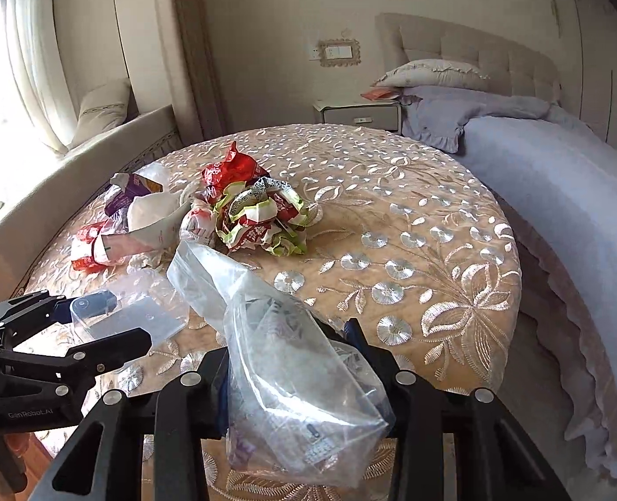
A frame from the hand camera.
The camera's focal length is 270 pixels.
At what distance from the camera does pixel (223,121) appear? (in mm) roughly 1471 millimetres
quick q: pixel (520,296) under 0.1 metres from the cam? no
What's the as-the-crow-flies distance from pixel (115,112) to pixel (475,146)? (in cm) roughly 168.8 centimetres
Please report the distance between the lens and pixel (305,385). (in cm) roughly 7.2 centimetres
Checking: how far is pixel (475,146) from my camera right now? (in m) roughly 0.833 metres
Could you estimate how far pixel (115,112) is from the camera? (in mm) roughly 1018 millimetres
